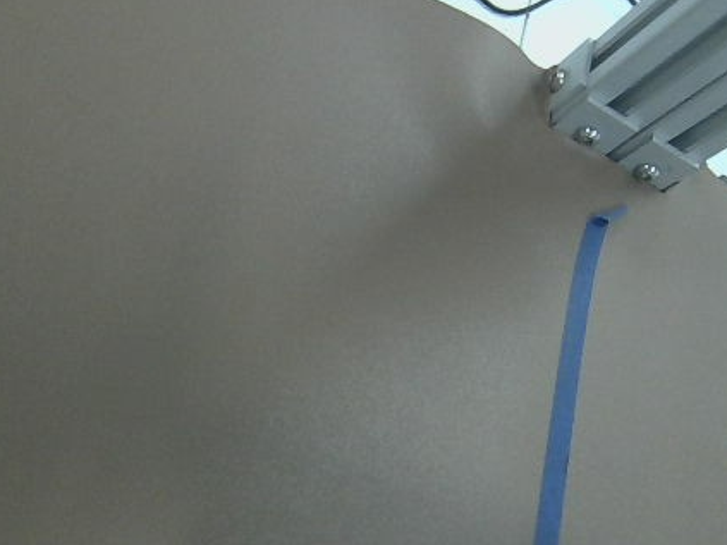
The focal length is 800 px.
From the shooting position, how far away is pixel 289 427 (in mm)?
235

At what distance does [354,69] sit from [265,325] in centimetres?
10.9

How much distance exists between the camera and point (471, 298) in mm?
283

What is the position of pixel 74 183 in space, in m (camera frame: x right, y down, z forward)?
(-0.084, -0.026, 0.233)

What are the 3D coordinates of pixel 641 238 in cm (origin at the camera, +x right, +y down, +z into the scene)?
(11.7, -1.4, 33.5)

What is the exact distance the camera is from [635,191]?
343 mm

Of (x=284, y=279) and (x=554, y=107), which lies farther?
(x=554, y=107)

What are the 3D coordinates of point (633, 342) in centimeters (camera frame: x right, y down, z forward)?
(10.6, 2.8, 31.2)

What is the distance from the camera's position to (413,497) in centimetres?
24.5

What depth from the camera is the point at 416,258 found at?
0.915 ft

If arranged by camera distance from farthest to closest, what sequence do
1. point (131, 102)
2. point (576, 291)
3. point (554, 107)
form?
point (554, 107) → point (576, 291) → point (131, 102)

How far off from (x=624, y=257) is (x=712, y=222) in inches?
2.51

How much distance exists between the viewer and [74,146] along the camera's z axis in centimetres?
23.7

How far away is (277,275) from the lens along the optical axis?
0.252 metres

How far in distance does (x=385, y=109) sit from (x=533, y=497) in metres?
0.147

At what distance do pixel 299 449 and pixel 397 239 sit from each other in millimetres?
83

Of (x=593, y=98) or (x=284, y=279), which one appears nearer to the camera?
(x=284, y=279)

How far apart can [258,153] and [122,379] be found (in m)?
0.089

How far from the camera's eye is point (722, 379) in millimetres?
327

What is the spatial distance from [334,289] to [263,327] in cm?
2.9

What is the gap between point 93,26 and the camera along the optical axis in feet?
0.835

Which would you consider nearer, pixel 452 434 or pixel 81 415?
pixel 81 415

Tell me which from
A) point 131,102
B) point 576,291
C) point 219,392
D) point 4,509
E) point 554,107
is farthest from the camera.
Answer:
point 554,107
